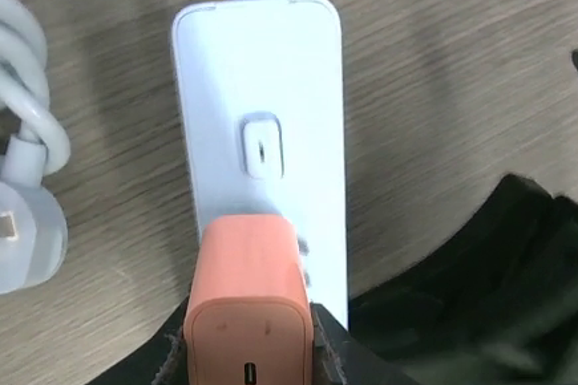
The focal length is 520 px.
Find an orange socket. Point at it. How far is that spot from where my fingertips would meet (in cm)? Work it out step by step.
Where the fingertips would meet: pixel (255, 312), depth ≈ 14.9 cm
Orange socket: pixel (249, 324), depth ≈ 10.8 cm
Forward = object depth - fingertip depth = 10.8 - 14.9 = -4.1 cm
Right of the fingertips ≈ 0.0 cm
Down from the fingertips ≈ -0.2 cm
Straight-line distance = sqrt(forward^2 + right^2 + down^2) = sqrt((-4.1)^2 + 0.0^2 + (-0.2)^2) = 4.1 cm
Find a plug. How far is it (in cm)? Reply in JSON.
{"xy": [4, 244], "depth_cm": 15.1}
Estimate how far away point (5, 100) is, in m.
0.139
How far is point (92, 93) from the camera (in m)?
0.176
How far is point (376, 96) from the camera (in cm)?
22.2
